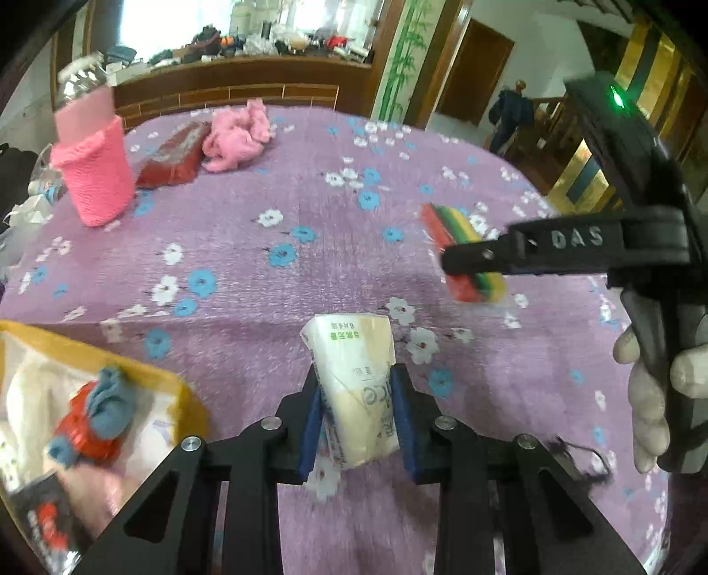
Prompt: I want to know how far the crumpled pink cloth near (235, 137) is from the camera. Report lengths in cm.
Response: 22.8 centimeters

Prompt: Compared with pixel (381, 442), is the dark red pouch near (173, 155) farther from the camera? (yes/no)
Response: yes

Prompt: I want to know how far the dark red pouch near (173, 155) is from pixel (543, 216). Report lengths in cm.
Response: 50.3 centimeters

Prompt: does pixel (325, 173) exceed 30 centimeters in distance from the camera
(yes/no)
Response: no

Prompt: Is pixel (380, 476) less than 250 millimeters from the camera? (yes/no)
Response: yes

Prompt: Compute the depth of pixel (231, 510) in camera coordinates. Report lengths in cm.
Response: 4.3 centimeters

